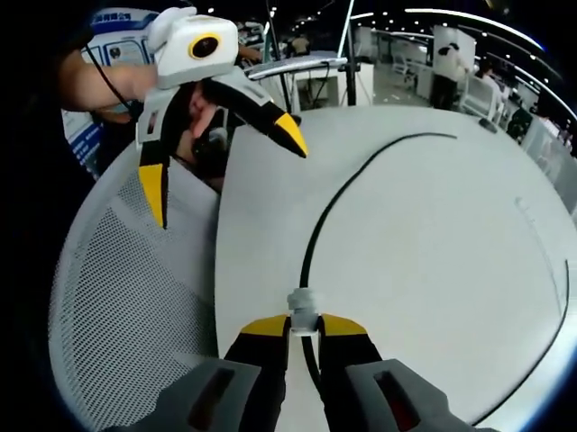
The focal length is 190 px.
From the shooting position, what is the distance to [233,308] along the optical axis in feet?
0.59

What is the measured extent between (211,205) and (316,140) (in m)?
0.23

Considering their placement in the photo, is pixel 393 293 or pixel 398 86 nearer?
pixel 393 293

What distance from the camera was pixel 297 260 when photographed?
207 mm

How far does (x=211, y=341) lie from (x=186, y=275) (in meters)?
0.09

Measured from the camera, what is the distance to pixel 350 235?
0.713ft

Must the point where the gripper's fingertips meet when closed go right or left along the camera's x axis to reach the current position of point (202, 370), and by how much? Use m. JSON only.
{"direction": "left", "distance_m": 0.037}

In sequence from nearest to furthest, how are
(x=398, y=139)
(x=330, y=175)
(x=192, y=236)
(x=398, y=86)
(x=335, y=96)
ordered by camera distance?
(x=192, y=236) < (x=330, y=175) < (x=398, y=139) < (x=335, y=96) < (x=398, y=86)

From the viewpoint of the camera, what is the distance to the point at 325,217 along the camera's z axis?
23.6cm

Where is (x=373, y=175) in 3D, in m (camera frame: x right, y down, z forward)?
(0.118, -0.074, 0.273)

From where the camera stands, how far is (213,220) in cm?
27.7

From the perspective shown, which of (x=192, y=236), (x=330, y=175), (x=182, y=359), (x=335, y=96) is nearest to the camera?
(x=182, y=359)

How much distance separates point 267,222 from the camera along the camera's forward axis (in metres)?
0.24

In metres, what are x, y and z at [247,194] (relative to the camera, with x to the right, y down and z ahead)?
(-0.076, -0.044, 0.283)

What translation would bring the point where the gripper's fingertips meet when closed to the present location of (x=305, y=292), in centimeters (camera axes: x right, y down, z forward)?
(0.1, -1.7, -0.7)

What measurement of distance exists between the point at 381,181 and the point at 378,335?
214 millimetres

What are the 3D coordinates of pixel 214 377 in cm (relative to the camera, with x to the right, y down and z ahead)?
(-2.8, 5.2, 4.4)

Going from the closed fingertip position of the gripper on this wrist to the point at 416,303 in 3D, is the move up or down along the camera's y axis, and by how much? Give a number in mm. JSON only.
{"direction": "down", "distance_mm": 21}

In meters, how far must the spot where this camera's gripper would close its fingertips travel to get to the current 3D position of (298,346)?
0.06

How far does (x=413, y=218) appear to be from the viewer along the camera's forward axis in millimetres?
218

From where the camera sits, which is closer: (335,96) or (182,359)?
(182,359)

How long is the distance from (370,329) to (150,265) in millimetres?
251

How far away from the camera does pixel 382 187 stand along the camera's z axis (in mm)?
256

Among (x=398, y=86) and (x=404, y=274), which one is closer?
(x=404, y=274)

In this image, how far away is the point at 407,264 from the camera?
0.18 m

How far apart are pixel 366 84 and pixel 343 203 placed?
6.105 ft

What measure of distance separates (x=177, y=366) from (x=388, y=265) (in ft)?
0.86
